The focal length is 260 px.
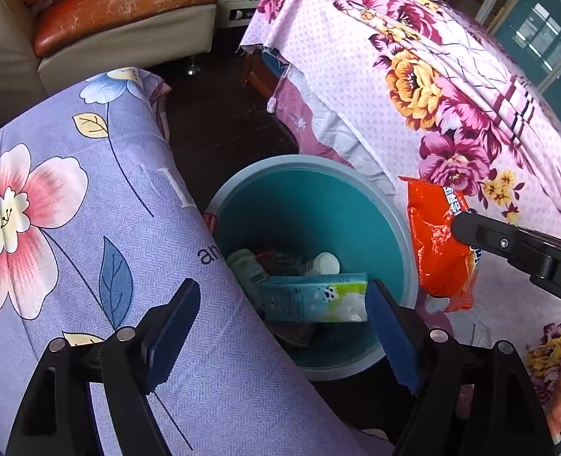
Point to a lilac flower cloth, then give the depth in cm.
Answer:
[77, 213], 15.0 cm

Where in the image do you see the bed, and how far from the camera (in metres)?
(449,82), 0.263 metres

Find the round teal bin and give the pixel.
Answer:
(377, 191)

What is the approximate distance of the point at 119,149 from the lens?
0.175 metres

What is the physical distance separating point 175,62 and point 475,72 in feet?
3.657

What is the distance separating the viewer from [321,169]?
298 millimetres

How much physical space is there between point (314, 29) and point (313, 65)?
0.072 metres

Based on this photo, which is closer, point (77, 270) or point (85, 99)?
point (77, 270)

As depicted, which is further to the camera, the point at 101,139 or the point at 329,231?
the point at 329,231

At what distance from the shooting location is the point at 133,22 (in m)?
0.503

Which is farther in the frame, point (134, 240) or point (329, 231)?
point (329, 231)

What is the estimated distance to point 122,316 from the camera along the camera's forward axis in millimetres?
135

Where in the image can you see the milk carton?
[318, 296]

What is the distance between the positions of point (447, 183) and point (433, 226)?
22.7 cm

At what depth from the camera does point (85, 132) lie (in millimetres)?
176

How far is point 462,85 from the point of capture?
25.0 cm

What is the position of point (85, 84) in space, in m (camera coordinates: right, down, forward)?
(-0.221, -0.159, 0.196)

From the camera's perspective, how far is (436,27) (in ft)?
0.771

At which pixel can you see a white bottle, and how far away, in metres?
[324, 264], 0.402 metres

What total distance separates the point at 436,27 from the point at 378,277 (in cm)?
37.3

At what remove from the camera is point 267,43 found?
40.6cm

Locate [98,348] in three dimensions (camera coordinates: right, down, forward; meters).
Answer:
(-0.062, 0.042, 0.065)
